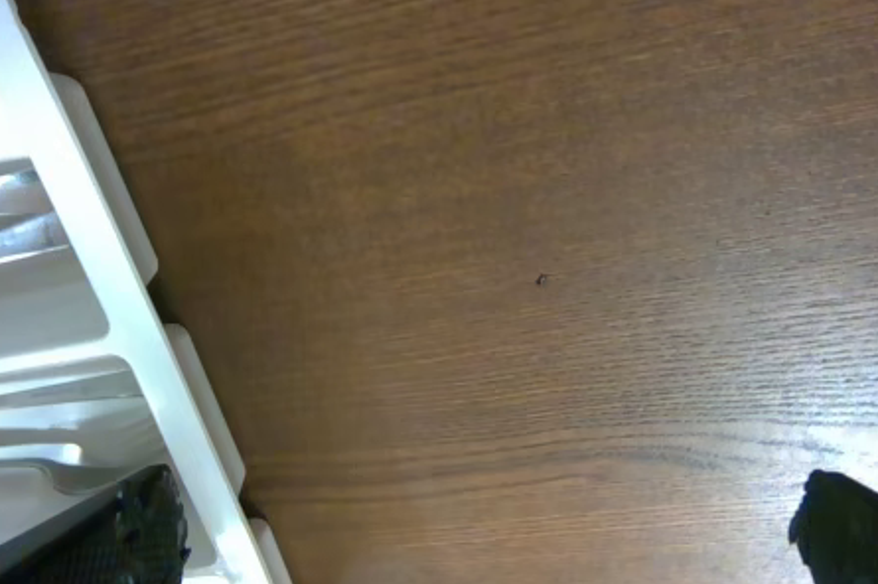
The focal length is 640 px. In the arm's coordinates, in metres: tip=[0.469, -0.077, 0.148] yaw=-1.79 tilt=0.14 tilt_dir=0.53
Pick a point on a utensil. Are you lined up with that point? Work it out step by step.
Utensil: pixel (28, 239)
Where the gripper would land: (532, 225)
Error right in the image ≈ -0.206 m
Error up in the image ≈ -0.010 m
Image right, in the arm's axes = (cos(yaw), sin(yaw)) = (cos(-1.79), sin(-1.79)) = (-0.217, -0.976)
Image up, in the arm's axes = (-sin(yaw), cos(yaw)) = (0.976, -0.217)
Move = error right × image right + error up × image up = -0.206 × (-0.217, -0.976) + (-0.010) × (0.976, -0.217) = (0.035, 0.203) m
New position = tip + move = (0.469, -0.077) + (0.035, 0.203) = (0.504, 0.126) m
Distance to move = √(0.035² + 0.203²) = 0.206 m
Lined up (within 0.02 m)? 0.206 ≥ 0.02, so no
